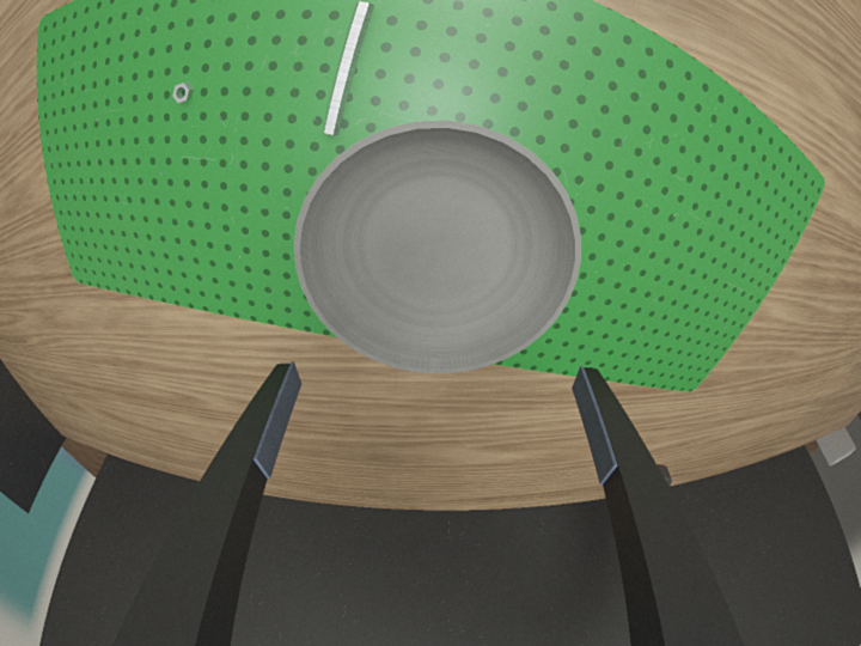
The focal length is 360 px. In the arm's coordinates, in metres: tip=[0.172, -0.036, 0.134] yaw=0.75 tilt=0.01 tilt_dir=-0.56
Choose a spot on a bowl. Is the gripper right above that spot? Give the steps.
Bowl: at (438, 247)
Where the gripper would land: (438, 243)
Error right in the image ≈ 0.001 m
Error up in the image ≈ -0.002 m
Image right, in the arm's axes = (cos(yaw), sin(yaw)) = (cos(0.75), sin(0.75)) = (0.732, 0.682)
Image up, in the arm's axes = (-sin(yaw), cos(yaw)) = (-0.682, 0.732)
Move = error right × image right + error up × image up = 0.001 × (0.732, 0.682) + (-0.002) × (-0.682, 0.732) = (0.002, -0.001) m
Goal = tip + move = (0.172, -0.036) + (0.002, -0.001) = (0.174, -0.037) m
Distance to move = √(0.002² + (-0.001)²) = 0.002 m
Lined up (within 0.02 m)? 0.002 < 0.02, so yes
